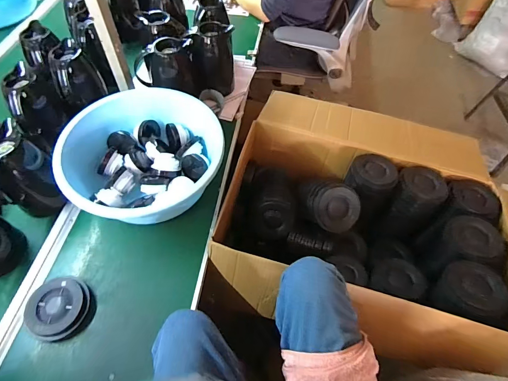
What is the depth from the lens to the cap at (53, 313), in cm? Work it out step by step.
Edges: (24, 309), (89, 309)
Physical size parallel to the image plane ≈ 13.0 cm
Apparent size = 89 - 24 = 65 px
Focal length ≈ 320 px
Distance = focal length × physical size / apparent size = 320 × 13.0 / 65 = 64.0 cm
